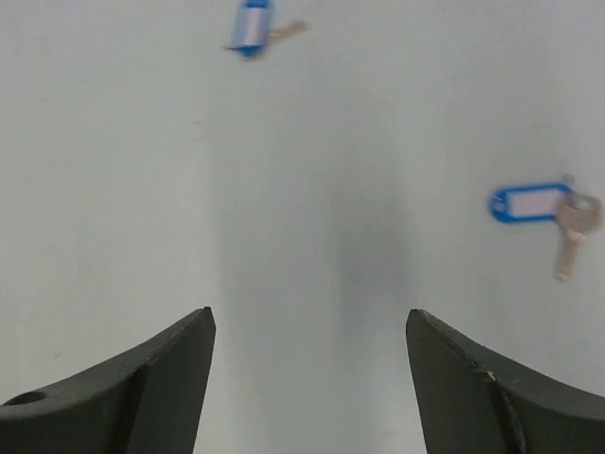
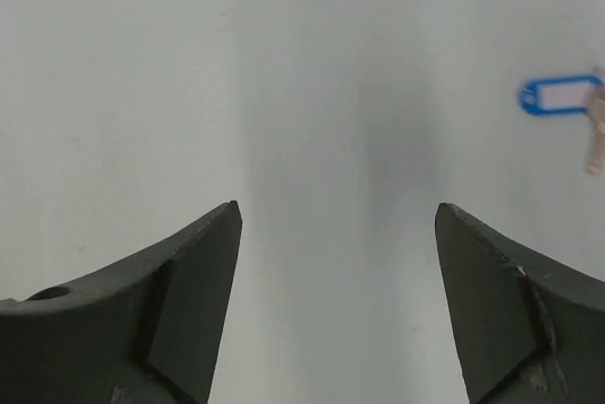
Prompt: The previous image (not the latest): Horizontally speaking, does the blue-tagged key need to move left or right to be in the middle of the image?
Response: left

